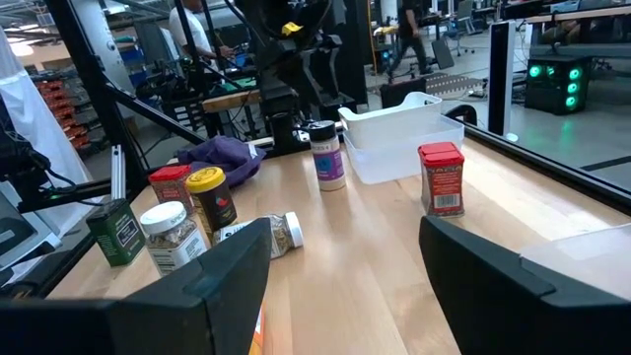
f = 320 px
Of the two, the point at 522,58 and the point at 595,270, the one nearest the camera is the point at 595,270.
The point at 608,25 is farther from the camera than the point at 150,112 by 230 cm.
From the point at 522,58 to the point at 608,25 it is 92 cm.
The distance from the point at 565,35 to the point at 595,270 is 422 cm.
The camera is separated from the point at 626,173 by 217 cm.
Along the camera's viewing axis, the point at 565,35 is 334 cm out.
